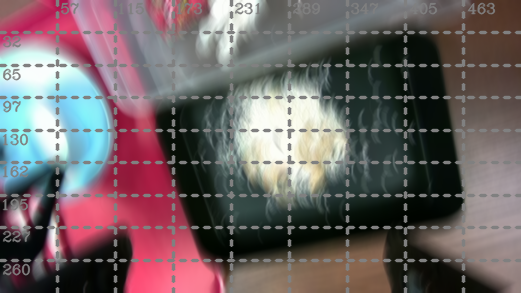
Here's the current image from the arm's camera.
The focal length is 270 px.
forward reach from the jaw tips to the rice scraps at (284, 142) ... 7 inches
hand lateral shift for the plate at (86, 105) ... 8 inches to the left
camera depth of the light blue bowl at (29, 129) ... 13 inches
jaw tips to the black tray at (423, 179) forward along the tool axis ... 7 inches
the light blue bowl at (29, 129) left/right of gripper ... left
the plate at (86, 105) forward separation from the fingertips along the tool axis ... 9 inches
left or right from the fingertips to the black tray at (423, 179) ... right
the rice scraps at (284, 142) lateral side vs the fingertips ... right
